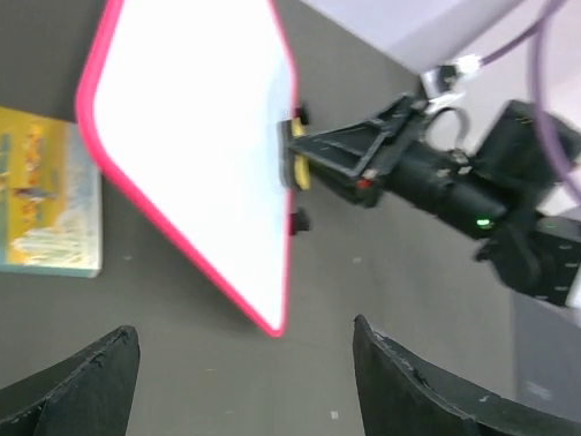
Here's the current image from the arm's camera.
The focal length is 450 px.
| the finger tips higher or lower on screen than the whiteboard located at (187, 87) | lower |
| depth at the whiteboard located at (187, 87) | 27.3 cm |
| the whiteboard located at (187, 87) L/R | left |
